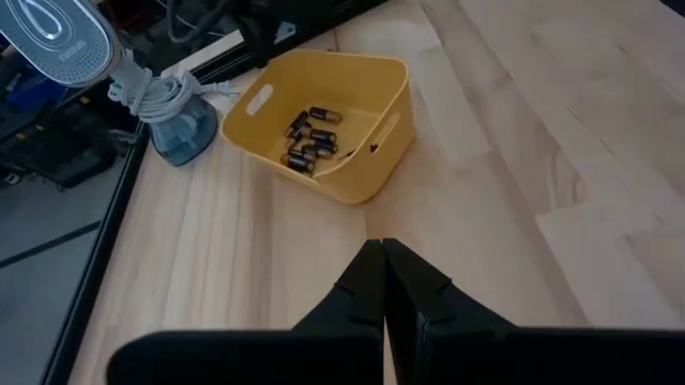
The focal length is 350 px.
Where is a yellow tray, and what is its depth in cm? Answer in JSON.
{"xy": [353, 175], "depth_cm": 30.8}
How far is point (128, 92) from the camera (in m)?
0.493
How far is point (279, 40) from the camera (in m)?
0.586
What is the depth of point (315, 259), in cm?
34.5
